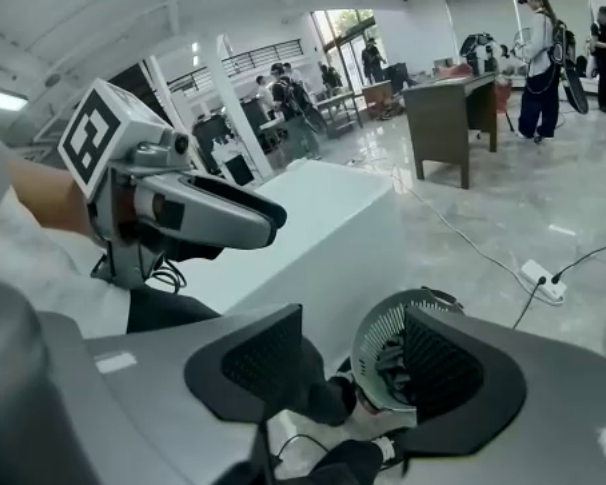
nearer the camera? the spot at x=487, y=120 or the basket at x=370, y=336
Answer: The basket at x=370, y=336 sits closer.
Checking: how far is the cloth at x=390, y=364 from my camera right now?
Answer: Approximately 603 mm.
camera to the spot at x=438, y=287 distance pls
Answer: The depth is 787 mm.
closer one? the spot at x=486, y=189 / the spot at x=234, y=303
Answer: The spot at x=234, y=303 is in front.
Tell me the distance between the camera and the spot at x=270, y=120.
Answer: That's 3172 mm.
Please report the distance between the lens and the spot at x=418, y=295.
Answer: That's 568 mm.
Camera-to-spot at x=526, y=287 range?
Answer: Roughly 529 mm.
